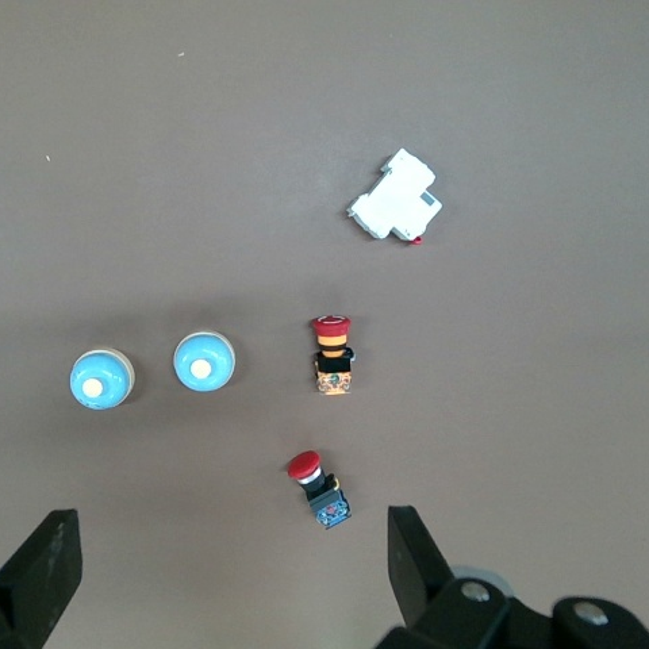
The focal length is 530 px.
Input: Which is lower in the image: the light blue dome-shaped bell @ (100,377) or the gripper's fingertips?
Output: The gripper's fingertips.
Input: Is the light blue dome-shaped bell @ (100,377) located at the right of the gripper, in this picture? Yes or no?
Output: No.
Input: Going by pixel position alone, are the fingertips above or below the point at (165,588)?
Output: Above.
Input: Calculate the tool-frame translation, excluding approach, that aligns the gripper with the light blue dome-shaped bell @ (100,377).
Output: Left: 15.1 cm, then down: 3.1 cm.
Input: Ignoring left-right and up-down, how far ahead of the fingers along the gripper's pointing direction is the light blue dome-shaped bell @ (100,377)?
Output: 35.2 cm.
